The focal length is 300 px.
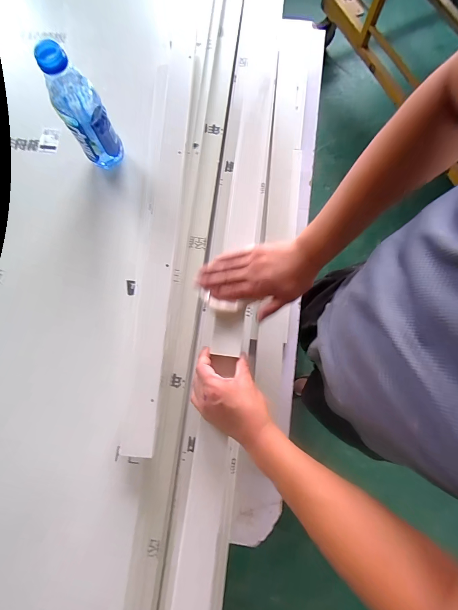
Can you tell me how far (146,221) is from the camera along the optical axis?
1.822 feet

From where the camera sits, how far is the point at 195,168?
621 millimetres

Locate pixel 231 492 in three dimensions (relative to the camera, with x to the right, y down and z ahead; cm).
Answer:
(0.5, 34.4, 54.8)

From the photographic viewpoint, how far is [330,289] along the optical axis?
23.66 inches

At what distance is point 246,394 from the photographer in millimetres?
420

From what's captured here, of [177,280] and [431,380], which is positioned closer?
[431,380]

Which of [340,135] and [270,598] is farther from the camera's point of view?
[340,135]

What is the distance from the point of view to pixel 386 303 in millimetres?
295

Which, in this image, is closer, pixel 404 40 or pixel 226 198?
pixel 226 198

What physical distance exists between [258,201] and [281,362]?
0.345m

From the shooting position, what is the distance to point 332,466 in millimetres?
1164

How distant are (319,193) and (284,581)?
1.906 metres

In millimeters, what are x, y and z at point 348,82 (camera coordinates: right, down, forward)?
(698, -1297, 1741)

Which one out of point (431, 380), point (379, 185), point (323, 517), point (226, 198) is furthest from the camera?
point (226, 198)

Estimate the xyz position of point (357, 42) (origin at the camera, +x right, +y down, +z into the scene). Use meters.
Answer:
(0.702, -1.431, 1.631)

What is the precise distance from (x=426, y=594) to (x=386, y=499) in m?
0.981

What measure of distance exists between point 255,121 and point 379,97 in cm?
168.9

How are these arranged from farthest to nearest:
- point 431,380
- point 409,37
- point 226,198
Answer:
point 409,37 > point 226,198 > point 431,380

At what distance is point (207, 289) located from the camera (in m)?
0.467

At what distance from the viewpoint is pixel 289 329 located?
0.606 m

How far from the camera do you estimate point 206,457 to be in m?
0.529

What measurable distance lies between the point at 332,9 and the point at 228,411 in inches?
85.58

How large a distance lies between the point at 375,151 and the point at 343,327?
21.6 cm
